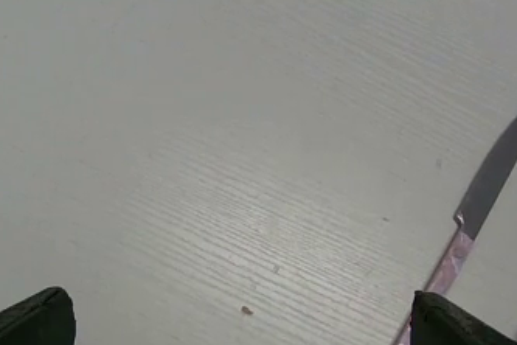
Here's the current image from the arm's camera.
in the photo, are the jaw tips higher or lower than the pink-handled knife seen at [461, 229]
lower
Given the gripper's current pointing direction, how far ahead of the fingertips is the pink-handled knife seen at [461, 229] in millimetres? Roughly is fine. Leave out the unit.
161
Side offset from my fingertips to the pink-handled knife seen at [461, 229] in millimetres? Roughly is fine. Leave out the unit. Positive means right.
128
